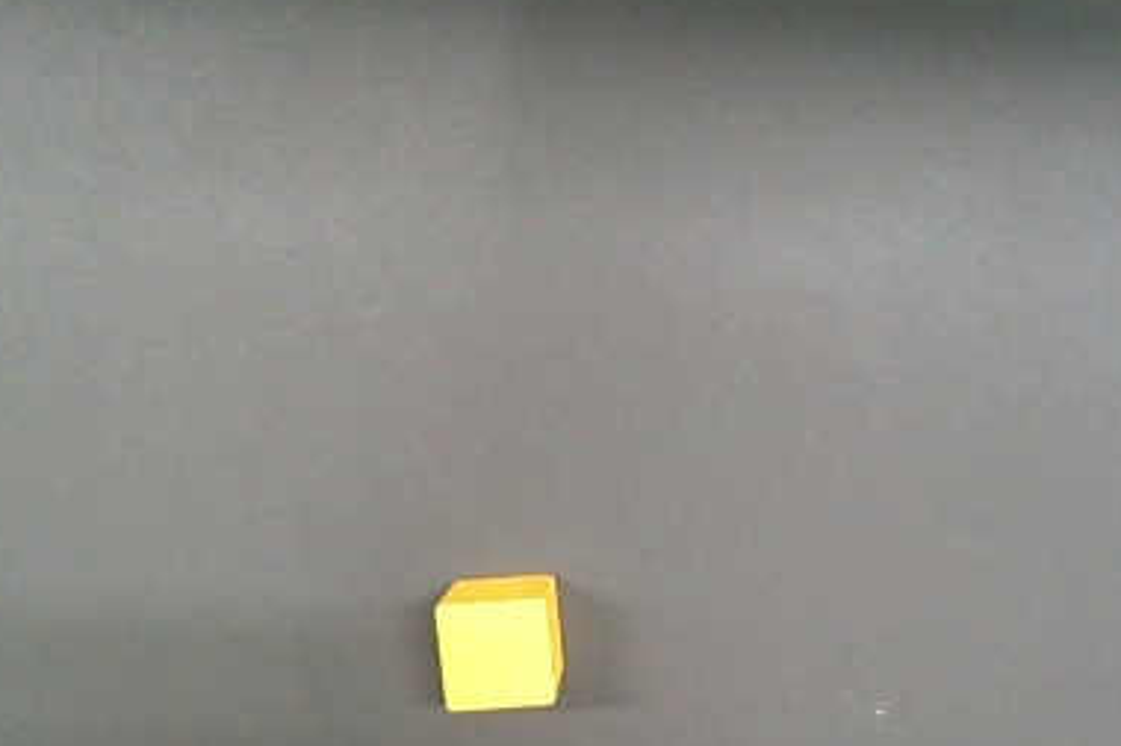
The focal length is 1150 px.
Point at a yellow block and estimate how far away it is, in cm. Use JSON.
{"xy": [497, 626], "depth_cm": 51.1}
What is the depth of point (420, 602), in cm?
56.0
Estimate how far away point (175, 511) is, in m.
0.557
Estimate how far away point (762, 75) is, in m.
0.512
